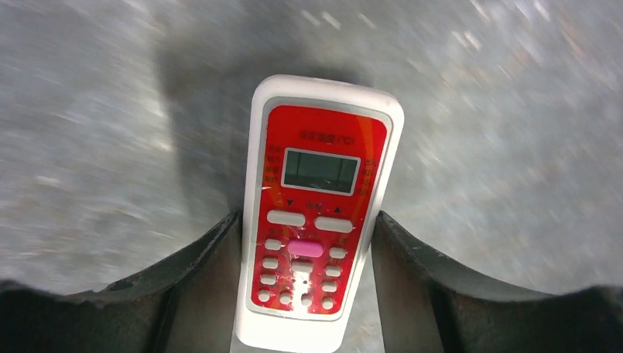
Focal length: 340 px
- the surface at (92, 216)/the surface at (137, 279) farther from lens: surface at (92, 216)
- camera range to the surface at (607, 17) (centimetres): 14
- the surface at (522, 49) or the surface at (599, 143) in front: surface at (522, 49)
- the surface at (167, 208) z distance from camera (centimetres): 14
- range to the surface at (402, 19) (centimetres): 13
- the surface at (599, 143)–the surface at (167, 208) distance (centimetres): 22
